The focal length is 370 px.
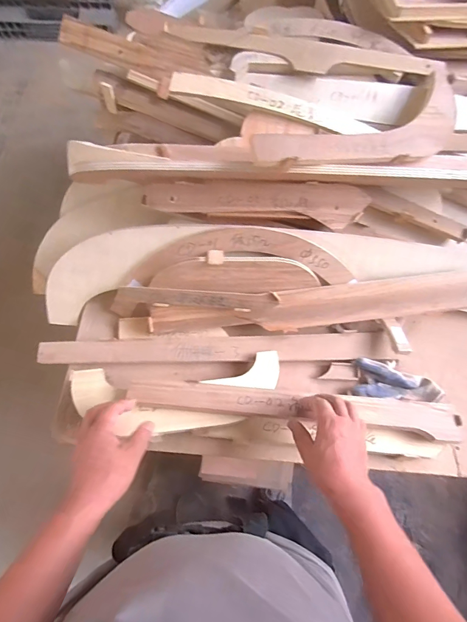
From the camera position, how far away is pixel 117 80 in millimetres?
665

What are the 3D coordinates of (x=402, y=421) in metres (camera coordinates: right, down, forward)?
(0.272, 0.179, 0.592)

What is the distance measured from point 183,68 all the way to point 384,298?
0.539 m

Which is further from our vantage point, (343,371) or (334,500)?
(343,371)

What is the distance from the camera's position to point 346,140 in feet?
1.894

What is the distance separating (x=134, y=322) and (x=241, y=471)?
0.535m

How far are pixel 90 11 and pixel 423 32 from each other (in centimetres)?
211.9

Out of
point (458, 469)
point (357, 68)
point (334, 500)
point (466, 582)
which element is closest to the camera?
point (334, 500)

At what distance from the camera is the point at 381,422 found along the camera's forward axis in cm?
58.4

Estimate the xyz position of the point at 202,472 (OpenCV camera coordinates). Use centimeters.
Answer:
(-8.0, 42.0, 95.2)

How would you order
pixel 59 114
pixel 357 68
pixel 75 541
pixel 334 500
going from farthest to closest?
pixel 59 114
pixel 357 68
pixel 334 500
pixel 75 541

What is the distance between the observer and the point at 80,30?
2.112 ft

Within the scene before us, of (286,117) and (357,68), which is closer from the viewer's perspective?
(286,117)

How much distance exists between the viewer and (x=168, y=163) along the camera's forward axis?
561 millimetres

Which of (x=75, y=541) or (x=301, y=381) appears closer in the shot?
(x=75, y=541)

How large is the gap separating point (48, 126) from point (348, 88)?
5.800 ft

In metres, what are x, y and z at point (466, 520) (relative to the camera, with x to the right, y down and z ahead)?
(0.832, 0.751, 1.312)

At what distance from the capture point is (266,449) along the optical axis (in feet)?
2.067

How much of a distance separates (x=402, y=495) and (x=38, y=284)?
139.9 centimetres

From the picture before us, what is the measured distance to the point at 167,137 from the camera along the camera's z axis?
0.689 metres

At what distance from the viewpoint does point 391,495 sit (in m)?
1.364

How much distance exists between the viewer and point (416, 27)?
71.0cm

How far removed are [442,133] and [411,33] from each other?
0.245 m
